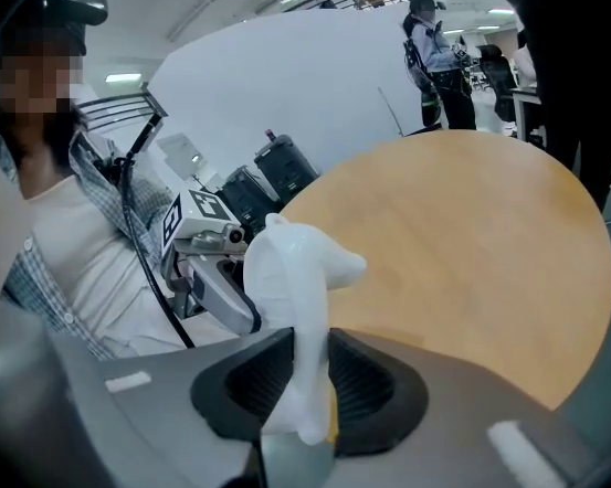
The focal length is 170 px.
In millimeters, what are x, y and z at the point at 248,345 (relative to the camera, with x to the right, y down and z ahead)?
(-33, 56, 82)

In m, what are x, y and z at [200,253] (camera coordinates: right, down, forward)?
(-0.118, 0.009, 0.172)

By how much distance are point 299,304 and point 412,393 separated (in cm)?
8.3

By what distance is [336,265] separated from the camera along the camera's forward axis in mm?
122

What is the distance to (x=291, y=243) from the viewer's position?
4.58 inches

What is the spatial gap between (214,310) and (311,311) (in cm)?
8.8

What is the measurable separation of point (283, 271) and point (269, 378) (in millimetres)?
69

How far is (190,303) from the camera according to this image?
183 mm

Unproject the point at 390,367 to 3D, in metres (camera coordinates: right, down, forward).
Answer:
(0.037, 0.054, 0.057)

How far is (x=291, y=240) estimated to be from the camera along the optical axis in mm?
117

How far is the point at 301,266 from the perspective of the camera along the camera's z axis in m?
0.114

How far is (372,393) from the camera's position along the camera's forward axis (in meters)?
0.059

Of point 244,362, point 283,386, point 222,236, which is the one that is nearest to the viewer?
point 244,362

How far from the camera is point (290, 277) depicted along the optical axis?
0.113 metres

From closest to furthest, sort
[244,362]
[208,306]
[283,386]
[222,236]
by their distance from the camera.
[244,362], [283,386], [208,306], [222,236]

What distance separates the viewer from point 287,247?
0.380 feet

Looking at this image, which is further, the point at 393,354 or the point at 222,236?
the point at 222,236

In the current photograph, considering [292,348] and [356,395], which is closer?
[356,395]

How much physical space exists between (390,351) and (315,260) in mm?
74

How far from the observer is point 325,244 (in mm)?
120

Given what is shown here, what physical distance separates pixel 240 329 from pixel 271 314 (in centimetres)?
2.8

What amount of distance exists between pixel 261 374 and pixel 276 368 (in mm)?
20
